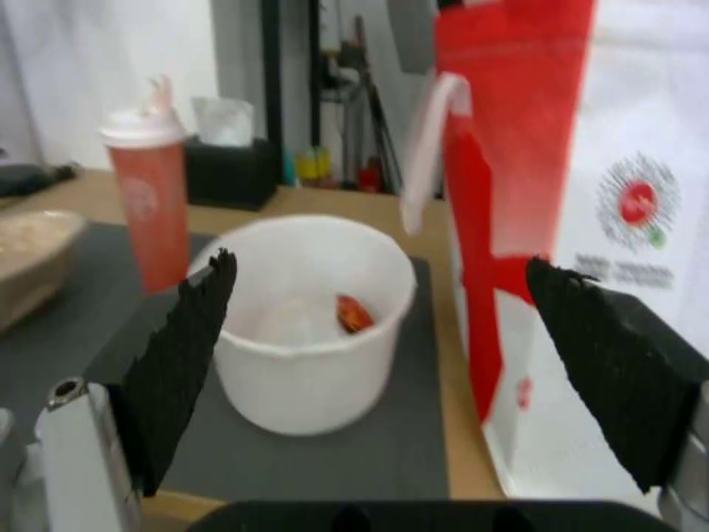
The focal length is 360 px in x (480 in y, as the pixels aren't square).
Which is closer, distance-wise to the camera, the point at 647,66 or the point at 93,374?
the point at 93,374

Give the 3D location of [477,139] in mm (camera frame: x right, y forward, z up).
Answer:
(93, 269, 71)

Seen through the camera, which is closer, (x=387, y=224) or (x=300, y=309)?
(x=300, y=309)

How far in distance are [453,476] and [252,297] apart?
28.4 centimetres

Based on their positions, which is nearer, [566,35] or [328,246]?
[566,35]

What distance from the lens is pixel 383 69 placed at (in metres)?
2.714

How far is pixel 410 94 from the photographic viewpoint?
9.020 feet

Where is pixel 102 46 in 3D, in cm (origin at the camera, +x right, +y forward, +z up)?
(-60.0, 84.7, 39.1)

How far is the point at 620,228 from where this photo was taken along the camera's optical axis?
22.2 centimetres

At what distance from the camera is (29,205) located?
0.739 metres

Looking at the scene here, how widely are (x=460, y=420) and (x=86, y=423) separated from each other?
353 mm

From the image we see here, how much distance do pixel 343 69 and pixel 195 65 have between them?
152.5 centimetres

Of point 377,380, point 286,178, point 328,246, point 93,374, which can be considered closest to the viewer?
point 93,374

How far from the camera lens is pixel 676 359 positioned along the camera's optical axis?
76 millimetres

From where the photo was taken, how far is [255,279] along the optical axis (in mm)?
461

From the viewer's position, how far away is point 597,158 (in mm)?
213

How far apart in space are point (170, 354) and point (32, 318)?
53.7cm

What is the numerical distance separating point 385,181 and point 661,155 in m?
2.622

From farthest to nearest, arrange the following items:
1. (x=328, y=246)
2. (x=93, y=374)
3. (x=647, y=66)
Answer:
(x=328, y=246), (x=647, y=66), (x=93, y=374)

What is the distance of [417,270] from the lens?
59.5 centimetres

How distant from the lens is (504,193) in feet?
0.839

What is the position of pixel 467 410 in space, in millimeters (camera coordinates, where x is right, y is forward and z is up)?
(119, 375, -115)

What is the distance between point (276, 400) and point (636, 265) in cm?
27.7
